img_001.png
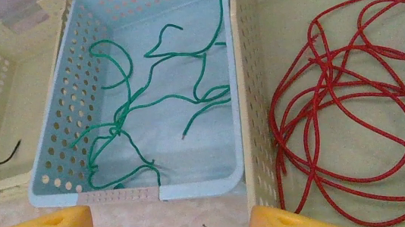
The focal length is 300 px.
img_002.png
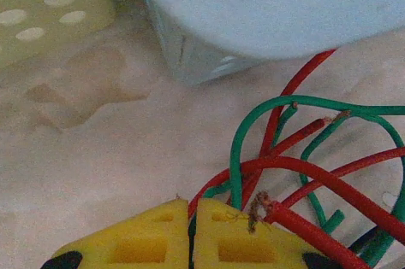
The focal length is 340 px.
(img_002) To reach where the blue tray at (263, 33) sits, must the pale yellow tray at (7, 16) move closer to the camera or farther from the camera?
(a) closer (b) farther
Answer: (a)
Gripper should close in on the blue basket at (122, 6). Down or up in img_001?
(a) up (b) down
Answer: (a)
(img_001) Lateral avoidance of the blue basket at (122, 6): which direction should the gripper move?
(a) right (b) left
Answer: (a)
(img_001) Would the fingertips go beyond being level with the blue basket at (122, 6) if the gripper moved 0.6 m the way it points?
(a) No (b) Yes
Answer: (b)
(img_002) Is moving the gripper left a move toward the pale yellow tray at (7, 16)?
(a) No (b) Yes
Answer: (b)
